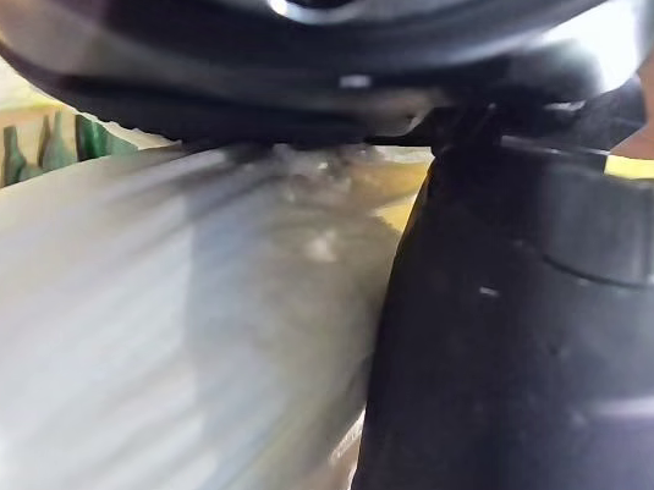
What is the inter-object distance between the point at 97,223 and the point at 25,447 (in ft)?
0.124

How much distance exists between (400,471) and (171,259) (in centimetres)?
5.3

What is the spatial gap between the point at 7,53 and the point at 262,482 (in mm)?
96

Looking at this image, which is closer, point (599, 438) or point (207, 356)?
point (599, 438)

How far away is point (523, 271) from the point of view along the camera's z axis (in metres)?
0.044

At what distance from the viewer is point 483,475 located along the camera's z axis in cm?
4.2

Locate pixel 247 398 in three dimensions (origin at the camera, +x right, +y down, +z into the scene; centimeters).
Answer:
(-1.4, 2.6, 6.2)

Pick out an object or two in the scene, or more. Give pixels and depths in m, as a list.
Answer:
- pale stalk (120, 345): 0.062 m

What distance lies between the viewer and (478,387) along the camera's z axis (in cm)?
4.3

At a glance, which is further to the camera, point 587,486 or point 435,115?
point 435,115

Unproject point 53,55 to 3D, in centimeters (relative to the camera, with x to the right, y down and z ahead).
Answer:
(-4.8, -3.4, 6.7)

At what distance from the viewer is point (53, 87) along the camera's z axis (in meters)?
0.076

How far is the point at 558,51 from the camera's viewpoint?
2.05 inches

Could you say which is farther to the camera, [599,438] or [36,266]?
[36,266]

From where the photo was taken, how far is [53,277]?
0.211 ft

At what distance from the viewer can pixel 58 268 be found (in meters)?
0.065

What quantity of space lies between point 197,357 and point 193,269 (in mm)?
16

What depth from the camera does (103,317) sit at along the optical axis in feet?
0.206
